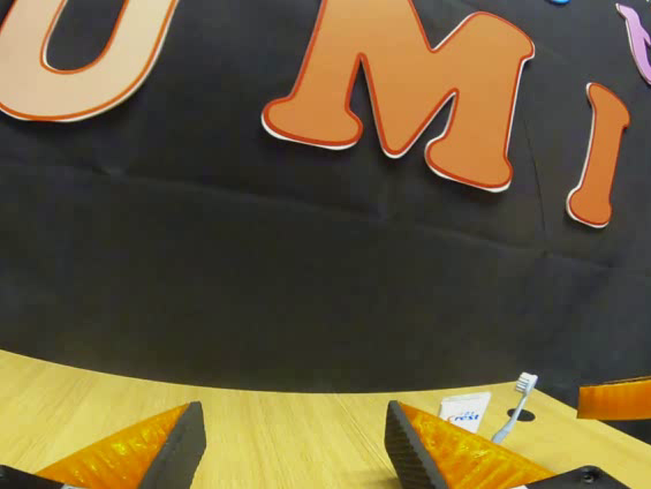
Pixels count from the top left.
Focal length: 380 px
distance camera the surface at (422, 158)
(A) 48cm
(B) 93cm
A
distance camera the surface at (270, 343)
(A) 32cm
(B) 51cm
B
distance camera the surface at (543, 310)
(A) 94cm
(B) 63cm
B
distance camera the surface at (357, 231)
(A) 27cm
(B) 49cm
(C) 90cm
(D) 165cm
B
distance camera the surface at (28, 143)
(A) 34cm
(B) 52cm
A
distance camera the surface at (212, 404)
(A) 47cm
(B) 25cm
A
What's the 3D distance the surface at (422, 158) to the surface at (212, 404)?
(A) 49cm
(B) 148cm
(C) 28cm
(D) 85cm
A
